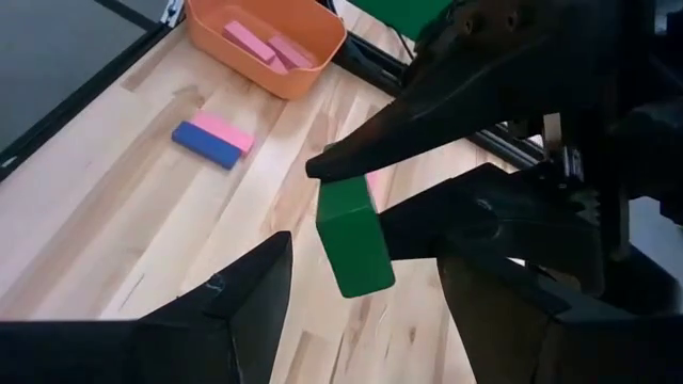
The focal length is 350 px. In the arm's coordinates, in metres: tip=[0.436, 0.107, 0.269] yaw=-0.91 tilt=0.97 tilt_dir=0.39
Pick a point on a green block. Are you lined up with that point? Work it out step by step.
Green block: pixel (355, 240)
Where the gripper would land, going straight down: (246, 354)
Offset right in the image ~ -0.014 m (measured in the arm's xy plane; from this camera angle, the point appears right of the landing spot)
Offset up in the image ~ -0.008 m (measured in the arm's xy plane; from this camera angle, the point appears above the landing spot)
Image right, in the arm's axes = (cos(yaw), sin(yaw)) = (cos(-0.91), sin(-0.91)) = (0.614, -0.790)
Image up, in the arm's axes = (-sin(yaw), cos(yaw)) = (0.790, 0.614)
Move = offset right * image right + offset up * image up = -0.014 * (0.614, -0.790) + (-0.008) * (0.790, 0.614) = (-0.015, 0.006) m
New position = tip + move = (0.436, 0.107) + (-0.015, 0.006) = (0.421, 0.113) m
Distance to move = sqrt((-0.015)**2 + 0.006**2) = 0.016 m
Lined up (within 0.02 m)? 0.016 < 0.02, so yes
